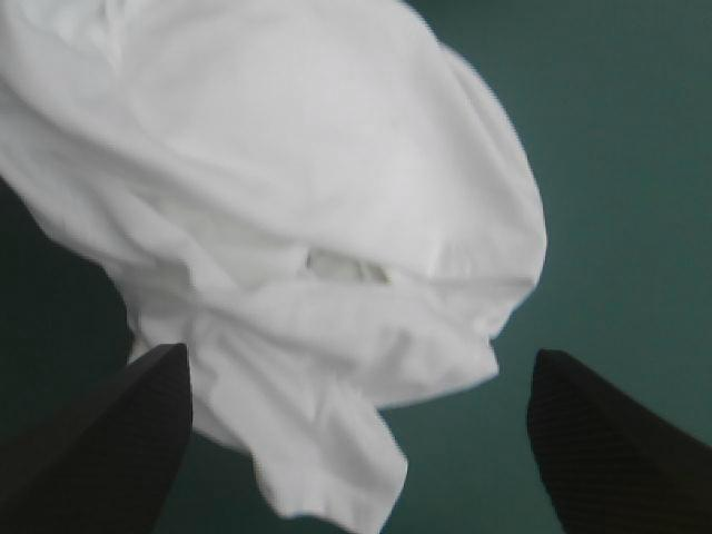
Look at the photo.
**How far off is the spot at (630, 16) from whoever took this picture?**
31.8 centimeters

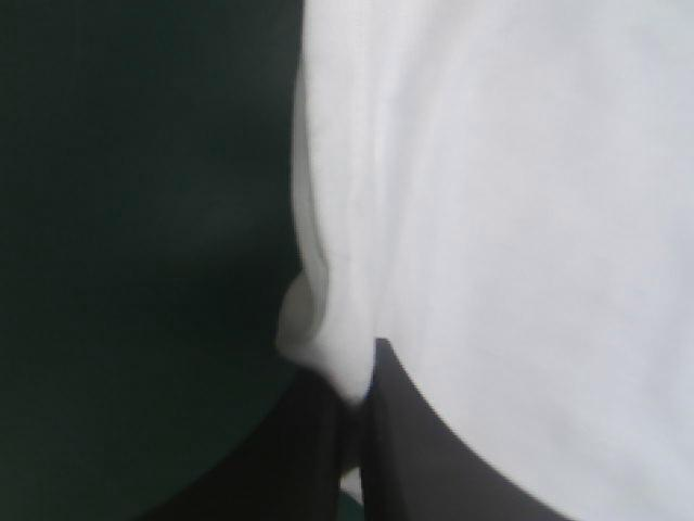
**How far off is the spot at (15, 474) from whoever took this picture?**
15.9 centimeters

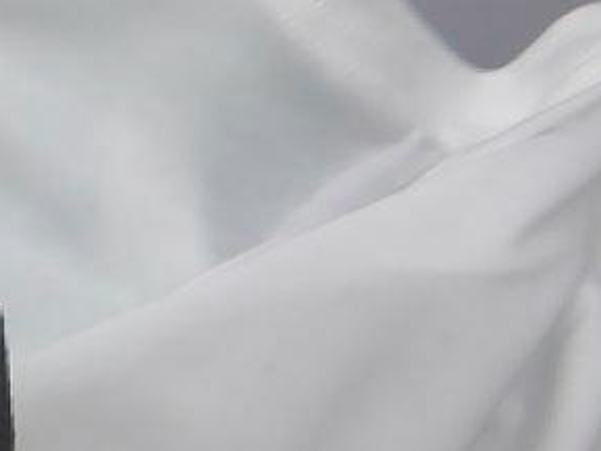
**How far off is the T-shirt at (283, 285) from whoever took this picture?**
25.4 centimeters

